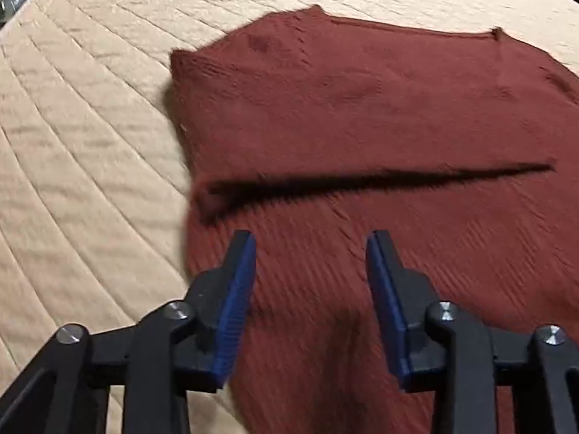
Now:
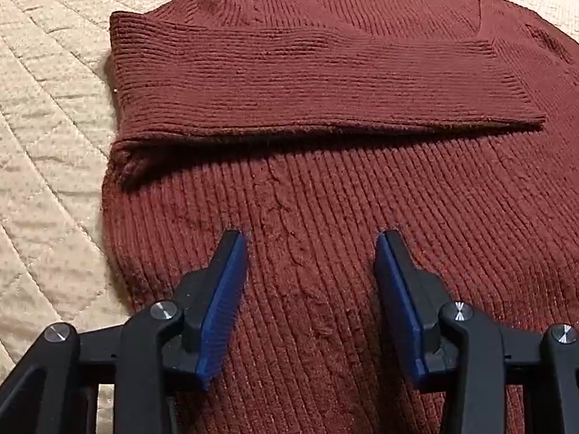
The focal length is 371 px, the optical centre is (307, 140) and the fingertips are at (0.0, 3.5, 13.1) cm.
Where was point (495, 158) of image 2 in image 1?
[514, 197]
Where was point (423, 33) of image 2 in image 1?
[450, 76]
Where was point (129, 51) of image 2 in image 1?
[196, 91]
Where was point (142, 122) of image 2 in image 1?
[219, 164]
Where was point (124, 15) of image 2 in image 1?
[186, 54]
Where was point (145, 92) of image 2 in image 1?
[218, 134]
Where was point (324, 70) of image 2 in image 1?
[370, 114]
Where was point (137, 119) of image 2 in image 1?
[214, 161]
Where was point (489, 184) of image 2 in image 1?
[508, 220]
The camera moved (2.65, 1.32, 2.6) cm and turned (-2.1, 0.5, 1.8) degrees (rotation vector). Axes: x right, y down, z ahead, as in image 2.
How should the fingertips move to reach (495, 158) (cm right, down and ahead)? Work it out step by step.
Same point in image 1: (514, 197)
Lens distortion: too large to triangulate
Depth by eye ≈ 16.3 cm
Right of the camera ≈ 9.2 cm
Down from the camera ≈ 0.9 cm
Offset = (right, down, depth) - fingertips = (9.2, 0.9, 16.3) - (0.0, 3.5, 13.1) = (9.2, -2.6, 3.2) cm
Between the fingers? no
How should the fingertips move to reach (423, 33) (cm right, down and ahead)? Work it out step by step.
Same point in image 1: (450, 76)
Lens distortion: too large to triangulate
Depth by eye ≈ 24.4 cm
Right of the camera ≈ 8.2 cm
Down from the camera ≈ -7.6 cm
Offset = (right, down, depth) - fingertips = (8.2, -7.6, 24.4) - (0.0, 3.5, 13.1) = (8.2, -11.1, 11.3) cm
Between the fingers? no
